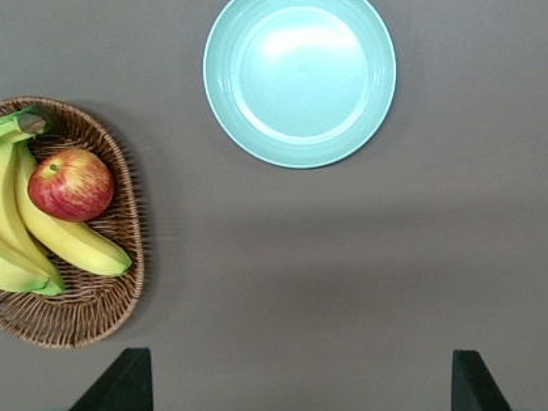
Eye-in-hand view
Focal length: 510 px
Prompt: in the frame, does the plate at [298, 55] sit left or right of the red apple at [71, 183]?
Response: right

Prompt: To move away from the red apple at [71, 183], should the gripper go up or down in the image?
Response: down

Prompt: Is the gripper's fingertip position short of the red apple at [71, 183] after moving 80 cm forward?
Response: no

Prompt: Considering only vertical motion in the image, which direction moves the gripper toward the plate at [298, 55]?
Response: up

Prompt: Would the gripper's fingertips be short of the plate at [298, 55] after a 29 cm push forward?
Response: yes

